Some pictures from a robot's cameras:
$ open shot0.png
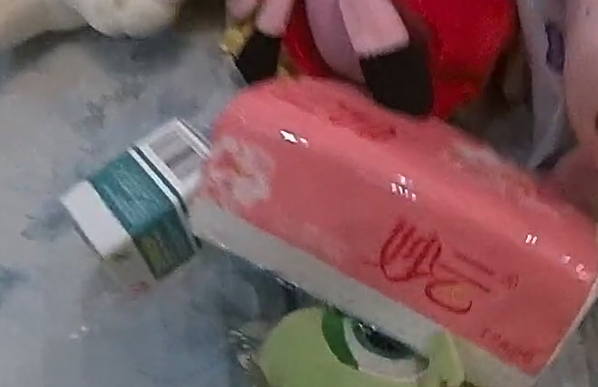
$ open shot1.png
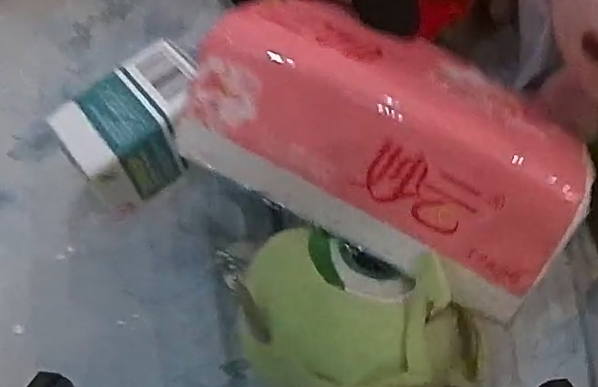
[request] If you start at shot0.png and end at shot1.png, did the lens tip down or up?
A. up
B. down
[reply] B. down
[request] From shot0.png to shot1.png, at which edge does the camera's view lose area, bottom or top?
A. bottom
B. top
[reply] B. top
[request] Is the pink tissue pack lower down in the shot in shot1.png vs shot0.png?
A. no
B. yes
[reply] A. no
